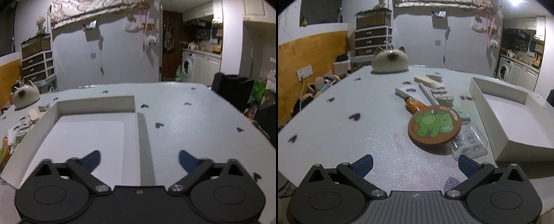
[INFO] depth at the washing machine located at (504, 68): 2254 mm
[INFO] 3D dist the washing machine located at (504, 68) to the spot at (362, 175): 3322 mm
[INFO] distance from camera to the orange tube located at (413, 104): 283 mm
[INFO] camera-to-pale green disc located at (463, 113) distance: 271 mm
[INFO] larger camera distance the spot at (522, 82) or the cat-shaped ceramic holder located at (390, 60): The spot at (522, 82)
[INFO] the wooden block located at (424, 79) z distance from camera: 426 mm
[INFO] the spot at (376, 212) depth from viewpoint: 45 mm
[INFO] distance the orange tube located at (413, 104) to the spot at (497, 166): 212 mm
